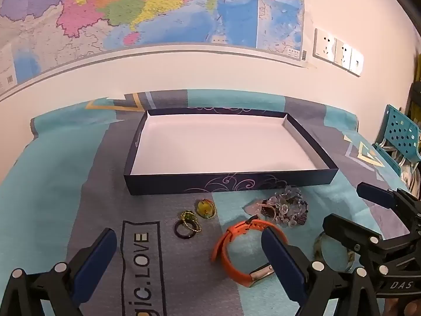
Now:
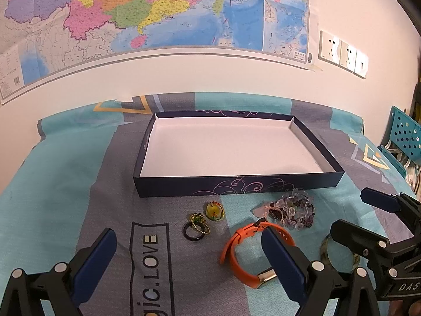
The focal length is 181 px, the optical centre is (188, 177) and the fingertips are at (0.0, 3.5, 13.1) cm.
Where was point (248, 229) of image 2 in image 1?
[240, 227]
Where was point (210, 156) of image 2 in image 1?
[202, 153]
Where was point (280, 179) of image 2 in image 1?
[273, 176]
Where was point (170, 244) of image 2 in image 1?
[161, 242]
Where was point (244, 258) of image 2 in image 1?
[236, 256]
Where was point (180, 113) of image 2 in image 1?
[172, 110]
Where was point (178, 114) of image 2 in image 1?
[170, 112]
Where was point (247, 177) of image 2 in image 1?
[239, 174]
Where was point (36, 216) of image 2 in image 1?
[28, 216]
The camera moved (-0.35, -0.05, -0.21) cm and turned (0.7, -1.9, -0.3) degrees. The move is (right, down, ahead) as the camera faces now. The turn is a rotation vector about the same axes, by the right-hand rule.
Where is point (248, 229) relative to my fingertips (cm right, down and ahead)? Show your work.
Match in image 1: (240, 227)
Lens distortion: small
Corrected for the turn = (240, 227) rotated by (-0.7, 1.9, 0.3) degrees = (246, 230)
Parallax in x = 246 − 248 = -2 px, too small to triangulate
Depth by eye ≈ 16.3 cm
Right of the camera ≈ 5.8 cm
Down from the camera ≈ 5.0 cm
From the fingertips = (right, down, depth) − fingertips = (5.8, 5.0, 16.3) − (0.0, 3.5, 13.1) = (5.8, 1.5, 3.2) cm
Between the fingers? no
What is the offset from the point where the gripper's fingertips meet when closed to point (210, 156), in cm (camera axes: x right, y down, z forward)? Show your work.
Match in image 1: (202, 153)
Lens distortion: small
Corrected for the turn = (202, 153) rotated by (-0.7, 1.9, 0.3) degrees = (208, 155)
Parallax in x = 208 − 210 = -2 px, too small to triangulate
Depth by eye ≈ 26.7 cm
Right of the camera = (x − centre x) × depth / focal length = (210 − 188) × 26.7 / 181 = 3.2 cm
Down from the camera = (y − centre y) × depth / focal length = (156 − 177) × 26.7 / 181 = -3.1 cm
From the fingertips = (right, down, depth) − fingertips = (3.2, -3.1, 26.7) − (0.0, 3.5, 13.1) = (3.2, -6.6, 13.6) cm
Between the fingers? no
